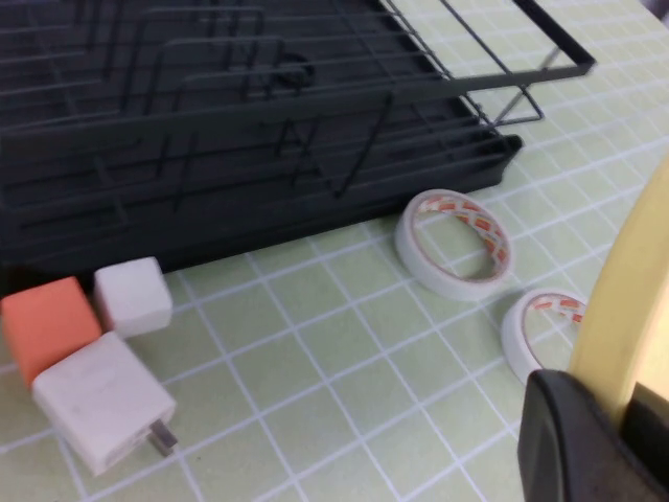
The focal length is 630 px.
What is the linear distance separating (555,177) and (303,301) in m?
0.33

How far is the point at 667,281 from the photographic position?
0.09 meters

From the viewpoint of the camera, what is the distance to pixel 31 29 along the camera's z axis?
0.51m

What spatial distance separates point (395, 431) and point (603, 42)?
721 millimetres

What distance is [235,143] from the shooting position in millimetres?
513

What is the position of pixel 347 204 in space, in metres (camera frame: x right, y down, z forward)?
(0.013, -0.044, 0.502)

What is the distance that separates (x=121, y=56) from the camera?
0.53m

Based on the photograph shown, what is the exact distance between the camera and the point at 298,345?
1.377 ft

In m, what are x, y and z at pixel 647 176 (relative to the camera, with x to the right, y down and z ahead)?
(0.345, -0.091, 0.693)

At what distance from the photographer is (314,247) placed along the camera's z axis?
0.48 meters

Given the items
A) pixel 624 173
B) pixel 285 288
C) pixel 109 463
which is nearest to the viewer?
pixel 109 463

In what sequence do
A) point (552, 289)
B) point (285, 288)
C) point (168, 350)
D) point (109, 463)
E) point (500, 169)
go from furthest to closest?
point (500, 169), point (552, 289), point (285, 288), point (168, 350), point (109, 463)

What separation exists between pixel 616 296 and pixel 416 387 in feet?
1.10

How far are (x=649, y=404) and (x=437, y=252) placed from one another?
425mm

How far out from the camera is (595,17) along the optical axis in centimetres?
93.4

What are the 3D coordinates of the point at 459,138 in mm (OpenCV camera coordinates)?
(122, -115, 600)

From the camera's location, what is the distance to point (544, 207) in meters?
0.60

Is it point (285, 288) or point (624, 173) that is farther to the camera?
point (624, 173)

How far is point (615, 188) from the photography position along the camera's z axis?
657 millimetres

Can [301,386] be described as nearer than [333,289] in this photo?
Yes

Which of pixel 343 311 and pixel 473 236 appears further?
pixel 473 236

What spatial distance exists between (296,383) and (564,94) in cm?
53.8

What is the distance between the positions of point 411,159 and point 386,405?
0.25 m
